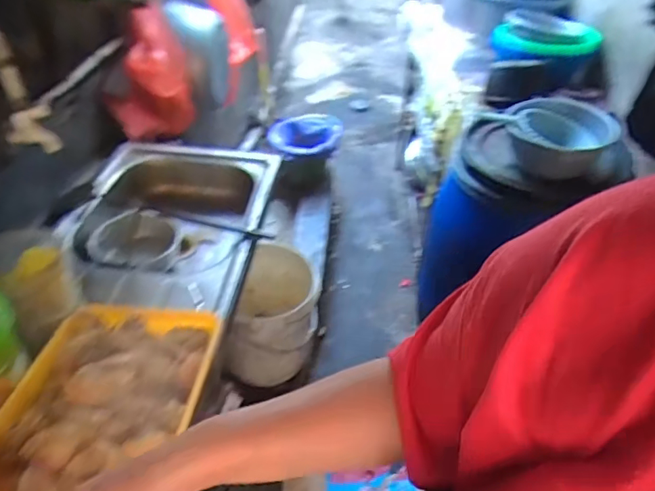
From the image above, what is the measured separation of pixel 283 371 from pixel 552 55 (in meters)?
1.479

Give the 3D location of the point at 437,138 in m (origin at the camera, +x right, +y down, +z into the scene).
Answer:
(0.387, -0.375, 1.710)

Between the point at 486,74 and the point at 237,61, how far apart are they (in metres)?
1.251

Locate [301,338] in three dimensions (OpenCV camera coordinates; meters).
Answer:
(-0.076, 0.270, 1.411)

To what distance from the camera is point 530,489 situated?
239mm

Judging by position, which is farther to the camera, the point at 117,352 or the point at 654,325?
the point at 117,352

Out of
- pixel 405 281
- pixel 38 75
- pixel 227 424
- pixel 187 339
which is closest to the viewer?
pixel 227 424

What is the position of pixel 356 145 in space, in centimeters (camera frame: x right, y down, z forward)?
(17.1, -59.3, 289.0)

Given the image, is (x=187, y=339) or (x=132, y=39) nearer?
(x=187, y=339)

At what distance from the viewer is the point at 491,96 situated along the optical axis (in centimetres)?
160.6

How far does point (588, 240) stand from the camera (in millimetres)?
213

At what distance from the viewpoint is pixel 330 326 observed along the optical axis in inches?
71.38

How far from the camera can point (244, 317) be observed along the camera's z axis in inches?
48.47

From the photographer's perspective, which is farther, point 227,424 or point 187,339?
point 187,339

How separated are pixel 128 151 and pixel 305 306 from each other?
625mm

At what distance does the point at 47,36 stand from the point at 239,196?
1.851 feet

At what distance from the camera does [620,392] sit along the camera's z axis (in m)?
0.198

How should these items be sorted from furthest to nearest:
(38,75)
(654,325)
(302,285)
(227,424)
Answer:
(302,285), (38,75), (227,424), (654,325)

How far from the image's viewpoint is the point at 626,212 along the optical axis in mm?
208

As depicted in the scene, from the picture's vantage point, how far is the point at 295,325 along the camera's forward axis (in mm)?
1354

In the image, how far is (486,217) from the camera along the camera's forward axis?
1.268 metres

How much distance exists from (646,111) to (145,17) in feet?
4.406

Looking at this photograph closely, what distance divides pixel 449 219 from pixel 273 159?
1.624 feet
